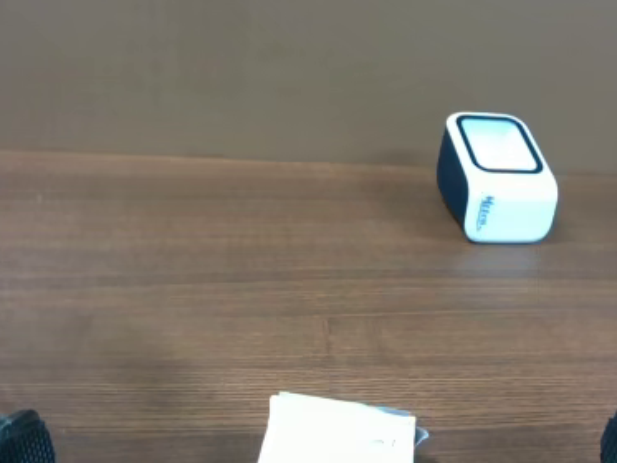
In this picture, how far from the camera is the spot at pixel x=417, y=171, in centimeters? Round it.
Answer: 63 centimeters
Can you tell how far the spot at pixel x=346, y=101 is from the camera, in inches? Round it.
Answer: 24 inches
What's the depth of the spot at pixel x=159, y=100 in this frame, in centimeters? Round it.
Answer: 58 centimeters
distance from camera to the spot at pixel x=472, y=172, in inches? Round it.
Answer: 19 inches
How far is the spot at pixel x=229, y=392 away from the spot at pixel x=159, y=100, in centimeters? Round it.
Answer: 37 centimeters
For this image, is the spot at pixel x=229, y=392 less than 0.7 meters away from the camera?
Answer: yep
